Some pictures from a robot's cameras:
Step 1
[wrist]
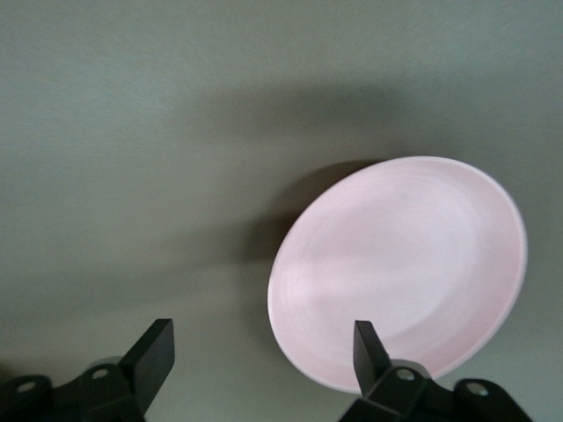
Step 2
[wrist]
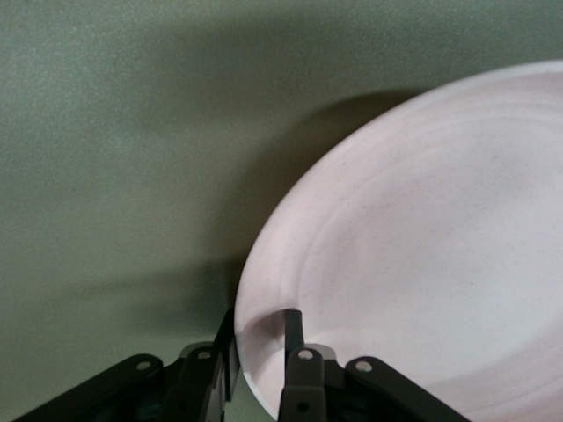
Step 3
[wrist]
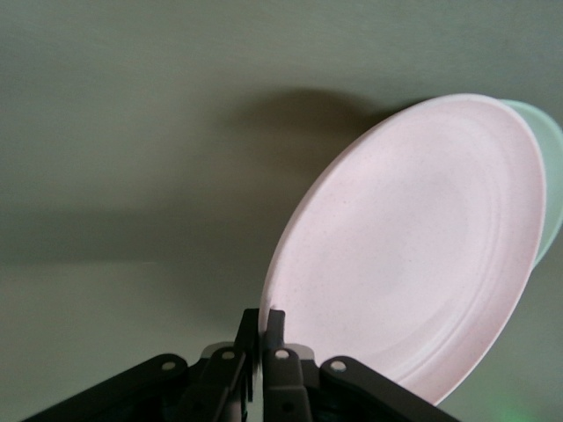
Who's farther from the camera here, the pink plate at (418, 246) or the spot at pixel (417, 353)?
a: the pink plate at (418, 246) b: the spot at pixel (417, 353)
b
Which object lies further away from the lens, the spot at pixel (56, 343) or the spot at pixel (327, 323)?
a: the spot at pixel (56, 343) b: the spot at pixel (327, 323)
a
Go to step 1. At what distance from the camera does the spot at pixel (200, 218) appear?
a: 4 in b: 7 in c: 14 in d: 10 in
d
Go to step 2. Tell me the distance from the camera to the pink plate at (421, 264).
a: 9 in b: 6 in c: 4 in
b
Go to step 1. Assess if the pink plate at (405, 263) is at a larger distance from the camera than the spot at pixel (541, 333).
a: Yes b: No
b
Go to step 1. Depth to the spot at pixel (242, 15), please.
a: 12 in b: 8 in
b
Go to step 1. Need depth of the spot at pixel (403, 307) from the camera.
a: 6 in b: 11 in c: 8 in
b
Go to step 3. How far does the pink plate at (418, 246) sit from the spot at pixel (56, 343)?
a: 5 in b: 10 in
b
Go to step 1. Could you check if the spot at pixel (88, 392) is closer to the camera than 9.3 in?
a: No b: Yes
b
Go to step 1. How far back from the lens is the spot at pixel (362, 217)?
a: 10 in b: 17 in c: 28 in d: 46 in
a
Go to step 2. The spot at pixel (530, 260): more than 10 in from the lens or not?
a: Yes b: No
b
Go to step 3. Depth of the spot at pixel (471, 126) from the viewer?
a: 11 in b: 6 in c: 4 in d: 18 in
b
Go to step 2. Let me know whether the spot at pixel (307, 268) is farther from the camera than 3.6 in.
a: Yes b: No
a
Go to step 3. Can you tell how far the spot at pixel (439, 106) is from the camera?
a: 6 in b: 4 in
a
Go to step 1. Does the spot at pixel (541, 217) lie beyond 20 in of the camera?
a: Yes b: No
b
